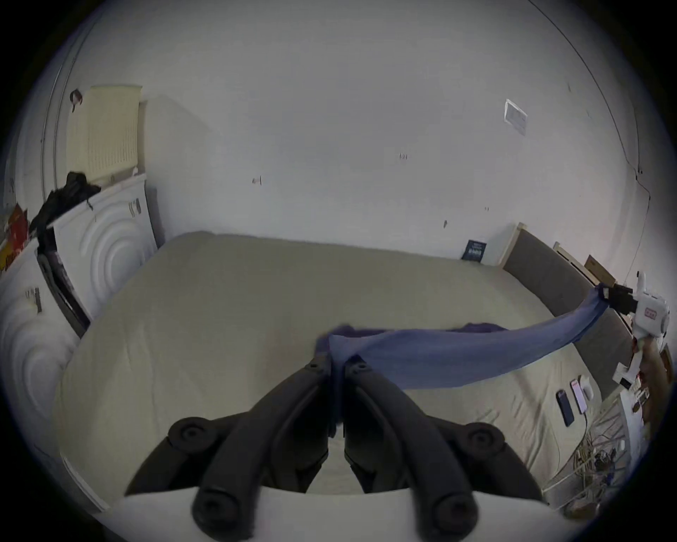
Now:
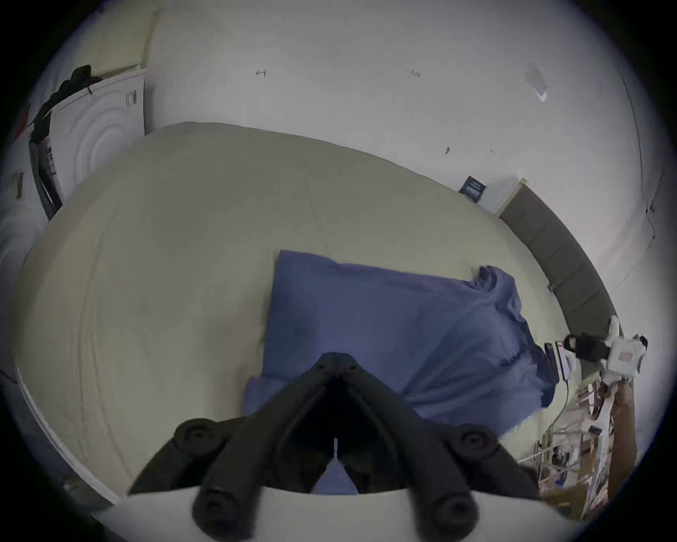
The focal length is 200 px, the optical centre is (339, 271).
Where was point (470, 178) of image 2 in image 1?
[470, 241]
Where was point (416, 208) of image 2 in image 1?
[422, 312]
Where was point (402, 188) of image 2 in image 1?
[407, 290]
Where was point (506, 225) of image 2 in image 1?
[510, 275]
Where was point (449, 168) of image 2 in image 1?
[449, 239]
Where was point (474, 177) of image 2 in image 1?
[474, 239]
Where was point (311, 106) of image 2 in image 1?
[311, 210]
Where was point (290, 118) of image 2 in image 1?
[292, 224]
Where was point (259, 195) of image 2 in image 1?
[284, 348]
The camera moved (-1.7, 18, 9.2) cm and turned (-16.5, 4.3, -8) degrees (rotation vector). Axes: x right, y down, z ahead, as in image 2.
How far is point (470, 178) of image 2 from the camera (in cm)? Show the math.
In image 1: (470, 241)
Lens distortion: too large to triangulate
Estimated depth ≈ 94.5 cm
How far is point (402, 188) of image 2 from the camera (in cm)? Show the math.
In image 1: (407, 290)
Lens distortion: too large to triangulate
Estimated depth ≈ 63.1 cm
